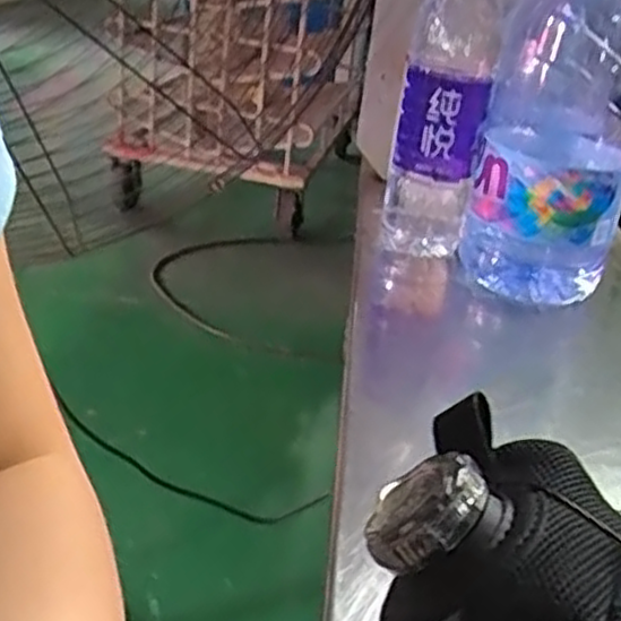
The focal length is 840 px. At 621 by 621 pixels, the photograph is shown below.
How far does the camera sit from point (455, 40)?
0.548 metres

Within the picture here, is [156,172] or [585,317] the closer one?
[585,317]

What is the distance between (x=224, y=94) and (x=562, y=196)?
1844mm

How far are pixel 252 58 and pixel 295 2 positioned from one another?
0.181m

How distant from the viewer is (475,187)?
57.2 centimetres

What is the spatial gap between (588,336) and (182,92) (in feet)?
6.403

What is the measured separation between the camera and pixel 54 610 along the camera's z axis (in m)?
0.262

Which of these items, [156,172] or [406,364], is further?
[156,172]

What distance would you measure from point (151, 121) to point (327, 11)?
0.726 metres

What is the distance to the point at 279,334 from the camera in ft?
6.237

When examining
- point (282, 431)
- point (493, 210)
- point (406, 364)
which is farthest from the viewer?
point (282, 431)

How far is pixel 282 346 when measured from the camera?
1.854 meters

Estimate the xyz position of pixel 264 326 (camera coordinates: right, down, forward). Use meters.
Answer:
(-0.107, 0.037, 1.943)

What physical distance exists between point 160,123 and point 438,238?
6.227ft

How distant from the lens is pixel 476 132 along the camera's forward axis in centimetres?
57.2

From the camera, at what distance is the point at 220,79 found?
7.375 feet

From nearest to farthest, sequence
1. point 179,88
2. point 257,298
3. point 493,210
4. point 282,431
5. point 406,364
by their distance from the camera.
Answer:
point 493,210, point 406,364, point 282,431, point 257,298, point 179,88

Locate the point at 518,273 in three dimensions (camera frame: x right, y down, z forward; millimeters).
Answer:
(144, -26, 571)

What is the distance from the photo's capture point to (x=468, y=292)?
1.908 ft

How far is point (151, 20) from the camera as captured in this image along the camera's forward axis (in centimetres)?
227.7

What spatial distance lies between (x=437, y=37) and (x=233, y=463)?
1.310 m

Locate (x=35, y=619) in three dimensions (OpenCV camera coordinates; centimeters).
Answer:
(-8.3, 9.3, 25.8)
